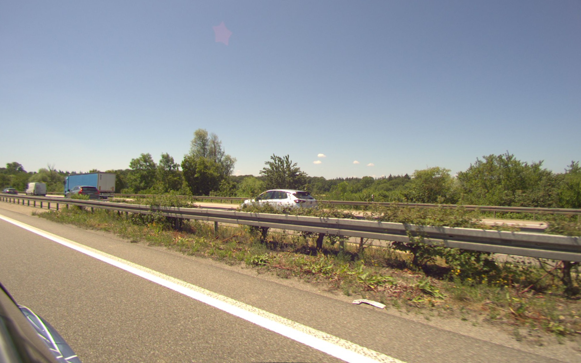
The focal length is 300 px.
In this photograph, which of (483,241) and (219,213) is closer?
(483,241)

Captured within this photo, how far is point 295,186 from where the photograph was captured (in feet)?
149

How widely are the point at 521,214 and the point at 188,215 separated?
2258 cm

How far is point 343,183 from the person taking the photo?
1282 inches

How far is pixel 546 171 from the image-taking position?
22.0m

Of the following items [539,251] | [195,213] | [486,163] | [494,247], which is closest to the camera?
[539,251]

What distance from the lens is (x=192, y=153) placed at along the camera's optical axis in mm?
52155

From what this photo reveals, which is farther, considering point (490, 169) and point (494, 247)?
point (490, 169)

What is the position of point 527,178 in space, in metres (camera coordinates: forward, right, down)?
(21.62, 17.31, -0.16)

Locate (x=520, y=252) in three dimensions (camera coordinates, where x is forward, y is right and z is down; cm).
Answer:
(392, 305, 91)

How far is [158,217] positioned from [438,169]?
2371cm

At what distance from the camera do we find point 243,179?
45.4m

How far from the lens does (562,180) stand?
20967mm

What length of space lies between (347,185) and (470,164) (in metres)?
11.5

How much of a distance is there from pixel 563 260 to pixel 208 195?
45846 millimetres

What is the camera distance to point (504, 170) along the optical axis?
75.6 feet

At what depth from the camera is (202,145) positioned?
53017 mm

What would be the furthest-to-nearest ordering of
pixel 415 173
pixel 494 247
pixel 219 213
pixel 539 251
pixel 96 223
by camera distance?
pixel 415 173 → pixel 96 223 → pixel 219 213 → pixel 494 247 → pixel 539 251

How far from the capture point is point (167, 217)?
9346 millimetres

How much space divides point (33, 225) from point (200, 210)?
7.74m

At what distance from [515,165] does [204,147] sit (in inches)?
1742

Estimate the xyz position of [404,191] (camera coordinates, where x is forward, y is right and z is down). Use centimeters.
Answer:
(2582, 1015, 94)

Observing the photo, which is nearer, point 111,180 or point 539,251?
point 539,251
